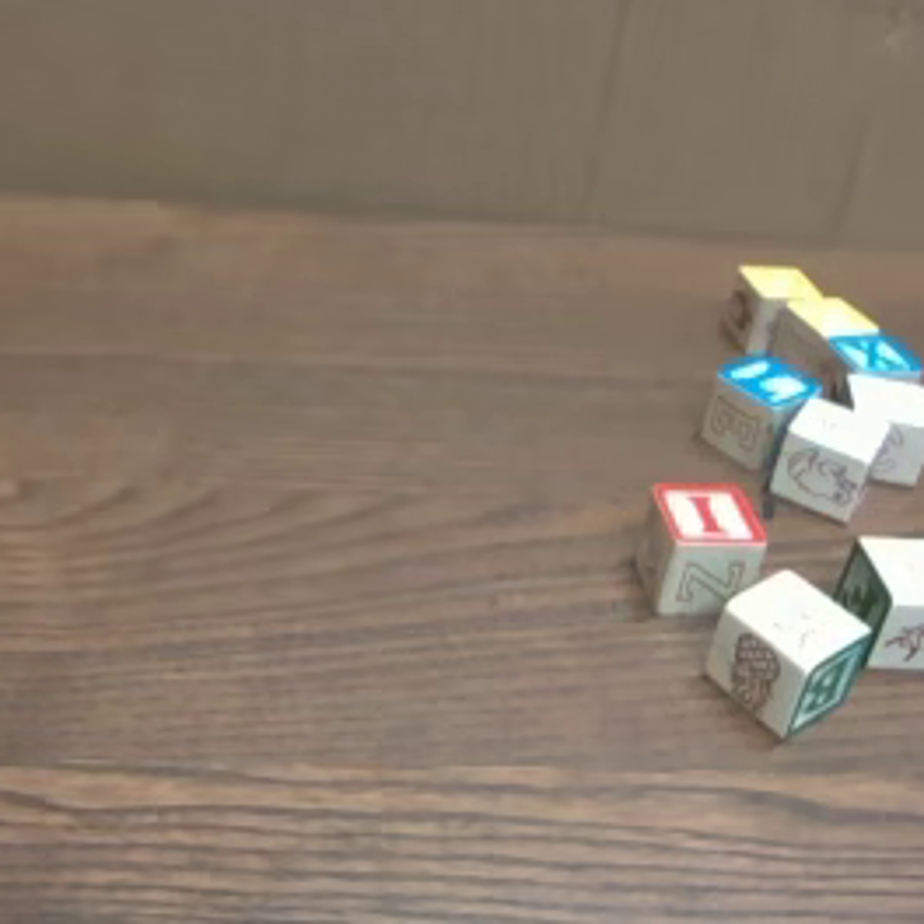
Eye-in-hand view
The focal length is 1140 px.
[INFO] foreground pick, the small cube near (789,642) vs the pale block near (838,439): the small cube
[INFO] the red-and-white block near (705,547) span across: 38 millimeters
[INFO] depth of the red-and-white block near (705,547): 348 millimeters
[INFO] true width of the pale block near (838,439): 29 millimeters
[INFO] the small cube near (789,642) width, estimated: 44 millimeters
